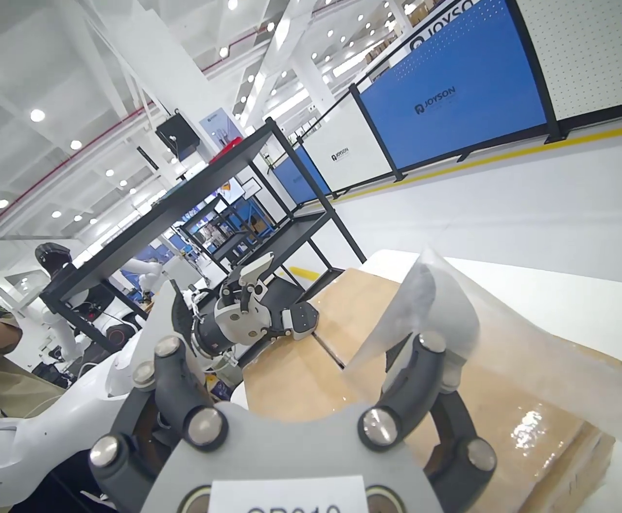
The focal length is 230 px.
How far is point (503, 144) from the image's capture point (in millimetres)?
1940

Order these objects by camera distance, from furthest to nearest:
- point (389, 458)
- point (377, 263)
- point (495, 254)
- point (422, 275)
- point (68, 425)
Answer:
point (495, 254) → point (377, 263) → point (68, 425) → point (422, 275) → point (389, 458)

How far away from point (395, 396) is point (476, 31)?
7.782ft

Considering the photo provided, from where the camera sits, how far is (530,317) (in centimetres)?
31.4

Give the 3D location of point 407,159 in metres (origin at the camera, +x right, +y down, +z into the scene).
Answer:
(1.127, -1.072, 2.563)

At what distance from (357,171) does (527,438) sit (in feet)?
10.944

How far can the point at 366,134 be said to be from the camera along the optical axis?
104.88 inches

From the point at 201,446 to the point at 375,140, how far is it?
3.030 m

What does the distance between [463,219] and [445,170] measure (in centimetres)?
96.7

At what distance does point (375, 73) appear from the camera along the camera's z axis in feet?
7.468

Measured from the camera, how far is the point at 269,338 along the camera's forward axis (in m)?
0.333

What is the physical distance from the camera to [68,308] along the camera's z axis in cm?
52.8

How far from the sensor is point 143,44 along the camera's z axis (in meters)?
2.942

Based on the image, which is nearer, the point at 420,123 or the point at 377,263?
the point at 377,263

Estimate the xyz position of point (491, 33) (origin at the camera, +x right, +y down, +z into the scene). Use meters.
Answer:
(1.233, -1.488, 1.378)

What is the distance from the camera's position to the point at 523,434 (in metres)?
0.128

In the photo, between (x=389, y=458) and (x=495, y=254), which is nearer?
(x=389, y=458)

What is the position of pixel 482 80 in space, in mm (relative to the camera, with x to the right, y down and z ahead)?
(1316, -1311, 1614)

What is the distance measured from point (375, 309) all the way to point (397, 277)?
31.0 cm

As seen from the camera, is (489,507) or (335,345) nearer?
(489,507)

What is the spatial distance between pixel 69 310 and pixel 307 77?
5.433 meters

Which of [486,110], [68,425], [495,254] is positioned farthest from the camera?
[486,110]

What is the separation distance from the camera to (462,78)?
1697 millimetres
